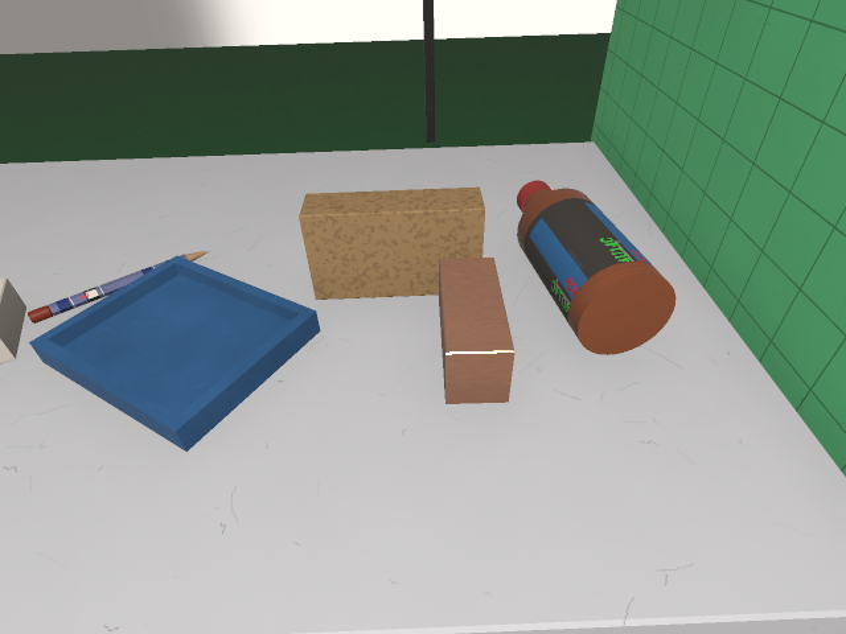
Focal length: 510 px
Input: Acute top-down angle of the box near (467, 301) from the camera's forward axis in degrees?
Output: 0 degrees
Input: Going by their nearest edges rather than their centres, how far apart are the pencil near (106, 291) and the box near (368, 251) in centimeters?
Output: 10.4 centimeters
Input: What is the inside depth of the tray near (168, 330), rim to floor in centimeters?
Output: 1.1 centimeters
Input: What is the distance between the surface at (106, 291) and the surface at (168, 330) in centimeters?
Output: 8.5 centimeters
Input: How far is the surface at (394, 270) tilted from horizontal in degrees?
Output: 90 degrees
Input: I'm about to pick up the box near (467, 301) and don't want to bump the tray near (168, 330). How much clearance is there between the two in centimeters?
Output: 8.4 centimeters
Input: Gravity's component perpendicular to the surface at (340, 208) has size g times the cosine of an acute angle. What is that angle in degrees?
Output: 1 degree
